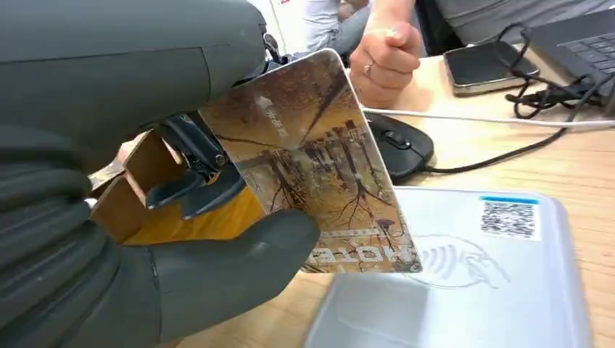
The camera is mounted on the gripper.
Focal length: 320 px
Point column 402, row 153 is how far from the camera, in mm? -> 186
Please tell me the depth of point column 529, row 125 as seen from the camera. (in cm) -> 18.0
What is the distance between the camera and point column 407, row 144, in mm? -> 189
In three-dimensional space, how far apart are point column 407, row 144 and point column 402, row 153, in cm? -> 0.8
